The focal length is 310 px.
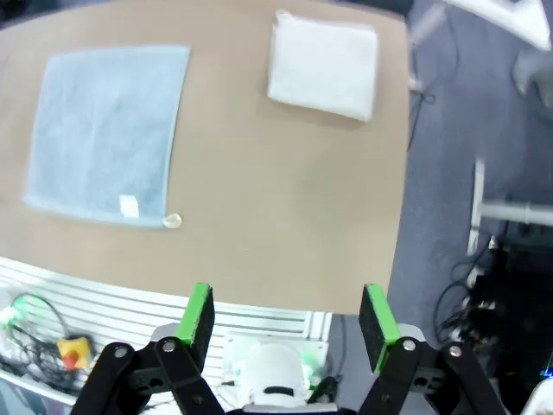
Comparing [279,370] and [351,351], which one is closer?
[279,370]

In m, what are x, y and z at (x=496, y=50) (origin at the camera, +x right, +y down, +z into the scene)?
(1.368, -1.021, 1.419)

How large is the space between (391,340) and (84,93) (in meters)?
0.65

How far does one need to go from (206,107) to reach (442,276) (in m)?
1.50

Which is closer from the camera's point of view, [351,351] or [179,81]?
[179,81]

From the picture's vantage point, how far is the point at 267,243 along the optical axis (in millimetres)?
542

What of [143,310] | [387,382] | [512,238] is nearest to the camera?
[387,382]

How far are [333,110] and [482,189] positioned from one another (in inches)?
53.99

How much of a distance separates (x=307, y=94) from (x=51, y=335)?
0.88 meters

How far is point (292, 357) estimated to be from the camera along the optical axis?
0.67 m

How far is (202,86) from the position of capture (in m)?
0.52

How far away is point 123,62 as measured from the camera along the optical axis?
505 mm

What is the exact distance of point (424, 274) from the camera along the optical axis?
149.6 cm

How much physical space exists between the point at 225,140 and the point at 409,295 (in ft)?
4.48

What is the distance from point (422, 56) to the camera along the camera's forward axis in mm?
1412

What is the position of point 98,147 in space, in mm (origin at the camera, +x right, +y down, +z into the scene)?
(-335, -125, 514)

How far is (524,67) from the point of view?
4.404 feet

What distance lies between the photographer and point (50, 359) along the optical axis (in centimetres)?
67.0

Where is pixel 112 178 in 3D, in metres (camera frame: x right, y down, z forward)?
(-0.303, -0.065, 0.519)

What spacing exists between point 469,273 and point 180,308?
1.54m

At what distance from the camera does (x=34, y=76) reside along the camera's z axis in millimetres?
494

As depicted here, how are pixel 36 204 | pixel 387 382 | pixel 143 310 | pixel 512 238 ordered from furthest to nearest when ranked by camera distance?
pixel 512 238
pixel 143 310
pixel 36 204
pixel 387 382

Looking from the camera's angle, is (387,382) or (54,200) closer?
(387,382)
